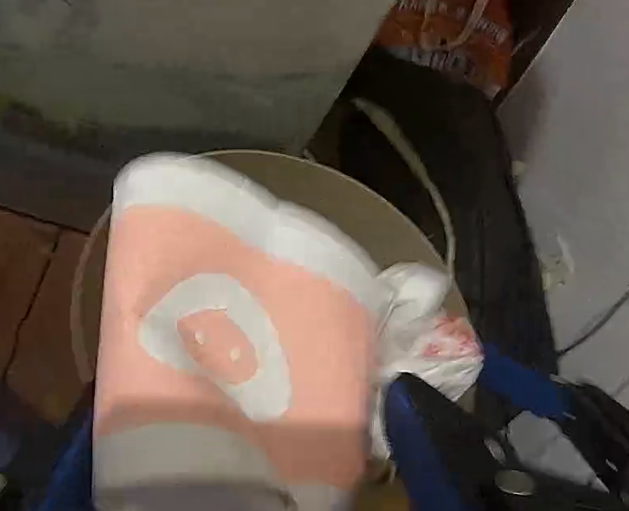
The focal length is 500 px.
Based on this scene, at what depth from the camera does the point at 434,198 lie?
2.041 feet

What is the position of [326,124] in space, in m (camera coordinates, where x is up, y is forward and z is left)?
(0.190, 0.705, -0.020)

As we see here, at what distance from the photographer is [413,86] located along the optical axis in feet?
2.58

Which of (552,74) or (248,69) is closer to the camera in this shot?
(248,69)

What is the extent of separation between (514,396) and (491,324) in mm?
398

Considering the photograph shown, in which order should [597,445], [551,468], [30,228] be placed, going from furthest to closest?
[551,468], [30,228], [597,445]

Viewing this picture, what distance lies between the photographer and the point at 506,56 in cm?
95.4

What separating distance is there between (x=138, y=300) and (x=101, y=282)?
0.14m

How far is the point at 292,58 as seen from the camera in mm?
295

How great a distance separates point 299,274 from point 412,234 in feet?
0.64

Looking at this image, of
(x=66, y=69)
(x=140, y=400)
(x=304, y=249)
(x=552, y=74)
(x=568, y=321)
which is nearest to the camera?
(x=140, y=400)

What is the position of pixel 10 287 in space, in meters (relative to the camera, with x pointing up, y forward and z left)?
(-0.029, 0.394, 0.279)

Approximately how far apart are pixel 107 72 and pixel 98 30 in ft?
0.11

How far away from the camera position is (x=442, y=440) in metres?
0.09

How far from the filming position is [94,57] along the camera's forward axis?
282mm

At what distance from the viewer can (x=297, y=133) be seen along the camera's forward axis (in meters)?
0.35

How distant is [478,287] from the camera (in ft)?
1.96

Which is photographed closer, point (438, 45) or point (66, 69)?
point (66, 69)

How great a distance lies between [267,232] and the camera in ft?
0.41

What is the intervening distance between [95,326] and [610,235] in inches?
29.96

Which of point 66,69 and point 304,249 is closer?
point 304,249

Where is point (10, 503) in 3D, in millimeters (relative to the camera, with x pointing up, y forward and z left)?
(-42, 64, 50)

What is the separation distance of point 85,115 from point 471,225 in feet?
1.61
